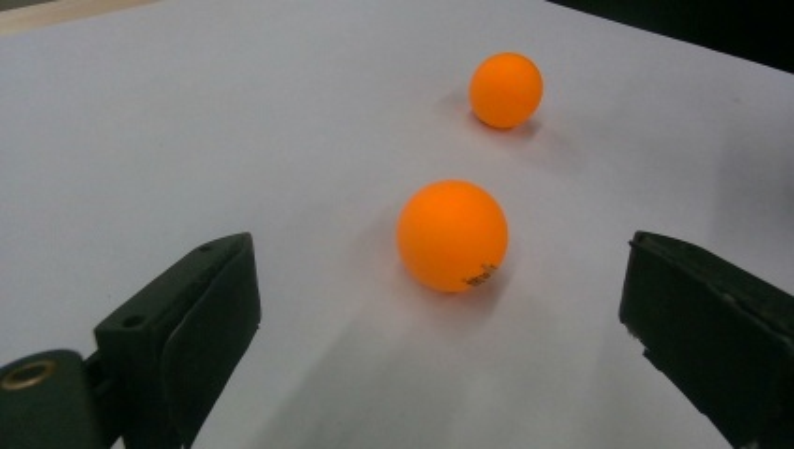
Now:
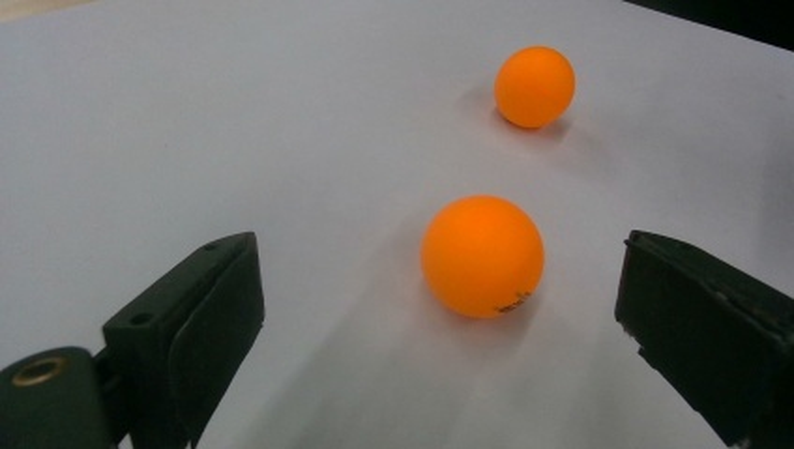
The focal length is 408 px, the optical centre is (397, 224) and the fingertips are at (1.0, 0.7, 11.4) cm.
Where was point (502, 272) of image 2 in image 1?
[469, 245]
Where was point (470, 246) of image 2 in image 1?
[440, 223]
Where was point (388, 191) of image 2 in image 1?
[370, 186]
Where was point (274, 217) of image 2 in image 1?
[264, 213]
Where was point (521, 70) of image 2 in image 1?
[493, 74]
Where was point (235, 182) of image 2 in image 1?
[227, 181]
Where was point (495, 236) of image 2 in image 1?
[464, 215]
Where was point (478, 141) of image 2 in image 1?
[454, 140]
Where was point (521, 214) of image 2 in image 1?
[487, 196]
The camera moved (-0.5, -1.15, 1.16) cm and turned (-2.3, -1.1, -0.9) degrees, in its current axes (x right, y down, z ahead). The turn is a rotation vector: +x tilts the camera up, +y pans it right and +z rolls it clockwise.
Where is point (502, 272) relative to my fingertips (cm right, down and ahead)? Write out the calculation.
In image 1: (469, 245)
Lens distortion: small
Without the rotation = (469, 245) rotated by (2.3, 1.1, 0.9) degrees = (477, 230)
Disparity in y = 230 − 272 = -42 px
Pixels from centre = 230 − 224 = 6 px
Depth = (focal length × move down − pixels from centre × move ahead) / disparity = (408 × (-1.15) − 6 × 1.16) / (-42) = (-469.2 − 6.96) / (-42) = -476.16 / (-42) = 11.3 cm
Right of the camera = (x − centre x) × depth / focal length = (502 − 397) × 11.3 / 408 = 2.9 cm
Down from the camera = (y − centre y) × depth / focal length = (272 − 224) × 11.3 / 408 = 1.3 cm
From the fingertips = (right, down, depth) − fingertips = (2.9, 1.3, 11.3) − (1.0, 0.7, 11.4) = (1.9, 0.6, -0.1) cm
Between the fingers? yes
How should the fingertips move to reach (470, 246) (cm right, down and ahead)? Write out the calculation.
In image 1: (440, 223)
Lens distortion: small
Without the rotation = (440, 223) rotated by (2.3, 1.1, 0.9) degrees = (448, 207)
Disparity in y = 207 − 246 = -39 px
Pixels from centre = 207 − 224 = -17 px
Depth = (focal length × move down − pixels from centre × move ahead) / disparity = (408 × (-1.15) − (-17) × 1.16) / (-39) = (-469.2 − (-19.72)) / (-39) = -449.48 / (-39) = 11.5 cm
Right of the camera = (x − centre x) × depth / focal length = (470 − 397) × 11.5 / 408 = 2.1 cm
Down from the camera = (y − centre y) × depth / focal length = (246 − 224) × 11.5 / 408 = 0.6 cm
From the fingertips = (right, down, depth) − fingertips = (2.1, 0.6, 11.5) − (1.0, 0.7, 11.4) = (1.1, -0.1, 0.1) cm
Between the fingers? yes
